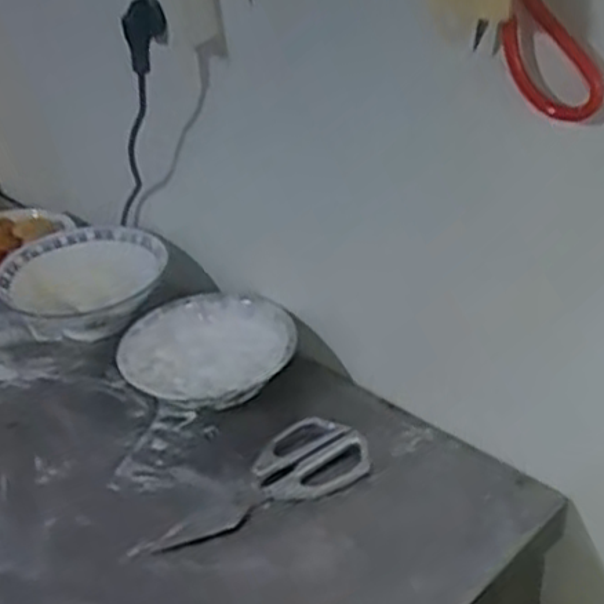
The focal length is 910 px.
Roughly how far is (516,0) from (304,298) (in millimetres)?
554

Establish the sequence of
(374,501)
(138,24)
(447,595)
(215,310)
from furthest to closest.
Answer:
(215,310) > (138,24) > (374,501) > (447,595)

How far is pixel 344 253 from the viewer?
109.1 centimetres

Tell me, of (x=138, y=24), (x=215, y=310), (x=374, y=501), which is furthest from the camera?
(x=215, y=310)

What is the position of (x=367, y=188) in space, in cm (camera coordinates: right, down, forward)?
(7.6, -13.2, 106.7)

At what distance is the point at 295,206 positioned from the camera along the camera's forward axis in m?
1.079

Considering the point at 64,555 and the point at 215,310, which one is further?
the point at 215,310

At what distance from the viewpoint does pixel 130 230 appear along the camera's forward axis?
1.091m

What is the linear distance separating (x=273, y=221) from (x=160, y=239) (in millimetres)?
133

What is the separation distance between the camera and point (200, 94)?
0.961 meters

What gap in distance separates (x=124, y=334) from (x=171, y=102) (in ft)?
0.807

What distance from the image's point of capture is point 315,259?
1.094 meters

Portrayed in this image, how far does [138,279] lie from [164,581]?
382 mm

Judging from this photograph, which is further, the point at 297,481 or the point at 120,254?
the point at 120,254

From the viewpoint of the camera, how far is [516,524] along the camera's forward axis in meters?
0.772

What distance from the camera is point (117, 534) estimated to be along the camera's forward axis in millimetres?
799

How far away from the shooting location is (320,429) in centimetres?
86.8

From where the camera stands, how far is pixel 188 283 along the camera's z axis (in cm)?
102.5

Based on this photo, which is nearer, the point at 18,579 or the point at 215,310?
the point at 18,579

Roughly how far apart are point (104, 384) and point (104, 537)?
0.198 m

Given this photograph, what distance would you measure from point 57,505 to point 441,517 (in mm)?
351

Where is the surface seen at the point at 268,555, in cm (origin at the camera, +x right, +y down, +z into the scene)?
(-2.9, 21.6, 76.8)

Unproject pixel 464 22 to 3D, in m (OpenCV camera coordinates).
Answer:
(0.113, -0.194, 0.644)
